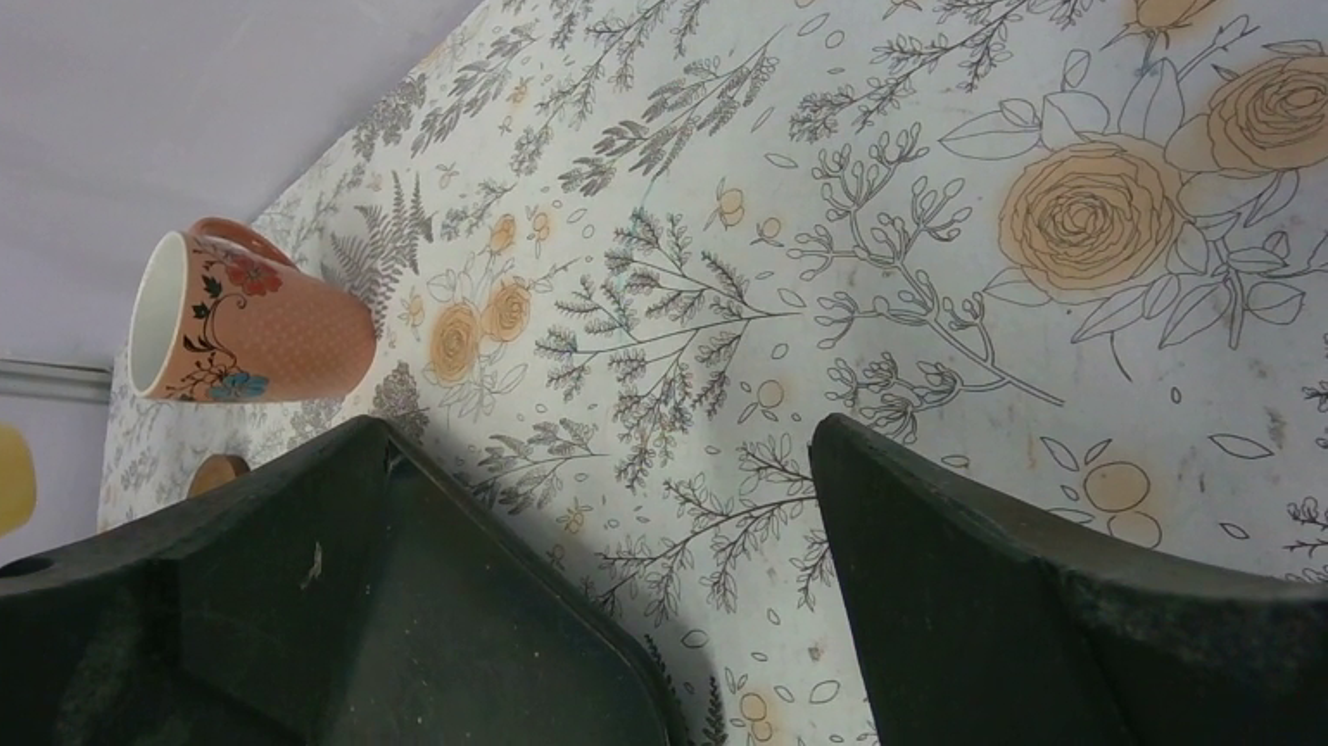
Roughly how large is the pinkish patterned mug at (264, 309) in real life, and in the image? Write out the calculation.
Actual size ≈ 11.9 cm
Endpoints: (133, 309), (368, 309)
Apparent size = 368 - 133 = 235 px
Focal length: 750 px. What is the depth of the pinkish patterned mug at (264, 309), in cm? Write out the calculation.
Distance = focal length · actual size / apparent size = 750 · 11.9 / 235 = 38.0 cm
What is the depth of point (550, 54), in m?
0.345
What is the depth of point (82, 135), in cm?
46.2
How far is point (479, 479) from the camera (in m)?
0.327
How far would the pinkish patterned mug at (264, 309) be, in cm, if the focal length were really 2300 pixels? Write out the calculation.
Distance = focal length · actual size / apparent size = 2300 · 11.9 / 235 = 116.5 cm
